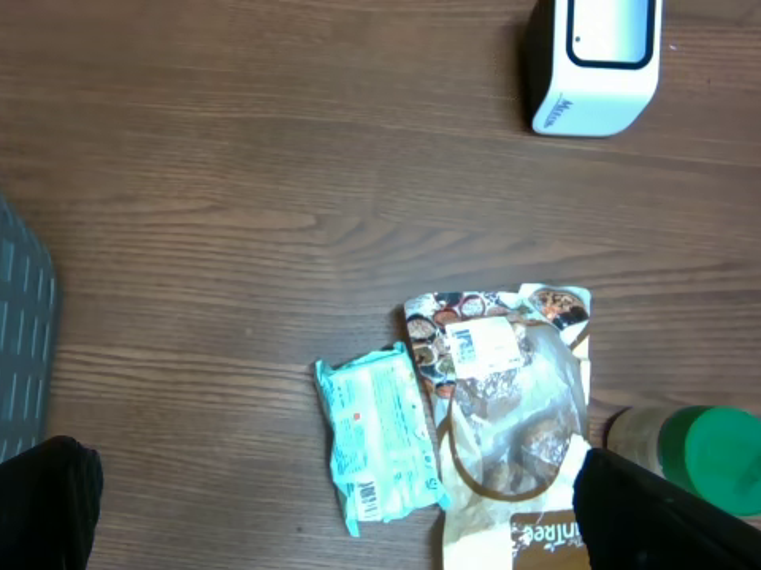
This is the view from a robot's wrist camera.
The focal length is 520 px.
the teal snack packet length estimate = 11 centimeters.
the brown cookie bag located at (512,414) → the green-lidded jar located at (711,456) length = 12 centimeters.
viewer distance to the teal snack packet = 36 centimeters.
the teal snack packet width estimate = 7 centimeters.
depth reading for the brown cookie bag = 37 centimeters.
